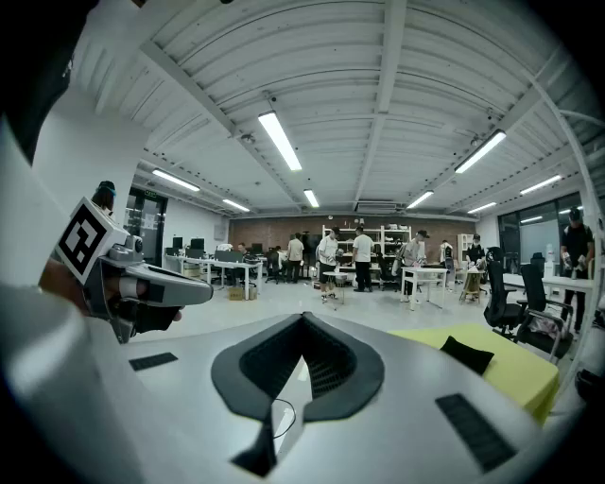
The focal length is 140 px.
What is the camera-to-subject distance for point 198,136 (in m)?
1.707

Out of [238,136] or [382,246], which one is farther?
[382,246]

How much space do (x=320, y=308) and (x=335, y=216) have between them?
10.310ft

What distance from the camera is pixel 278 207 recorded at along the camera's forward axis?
4.843 m

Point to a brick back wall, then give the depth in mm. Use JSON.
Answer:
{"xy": [285, 230], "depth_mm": 4901}

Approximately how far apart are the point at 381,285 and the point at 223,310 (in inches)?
164.17

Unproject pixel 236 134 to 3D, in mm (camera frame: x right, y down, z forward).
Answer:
(-950, -1560, 1637)

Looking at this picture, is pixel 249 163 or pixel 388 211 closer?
pixel 249 163

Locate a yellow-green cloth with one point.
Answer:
(515, 369)

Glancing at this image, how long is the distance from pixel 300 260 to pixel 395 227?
10.760 feet

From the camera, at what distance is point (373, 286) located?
4.068m

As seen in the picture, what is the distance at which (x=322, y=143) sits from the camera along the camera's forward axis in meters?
2.101

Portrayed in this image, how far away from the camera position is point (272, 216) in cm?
496.0

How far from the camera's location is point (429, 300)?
2514 mm

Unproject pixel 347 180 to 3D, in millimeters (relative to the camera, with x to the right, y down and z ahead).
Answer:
(1085, -1594, 3299)

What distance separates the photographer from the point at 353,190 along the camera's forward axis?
383.2cm

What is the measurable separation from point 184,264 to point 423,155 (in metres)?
6.180

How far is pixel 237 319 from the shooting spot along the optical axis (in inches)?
77.87

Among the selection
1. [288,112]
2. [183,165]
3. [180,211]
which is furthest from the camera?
[180,211]
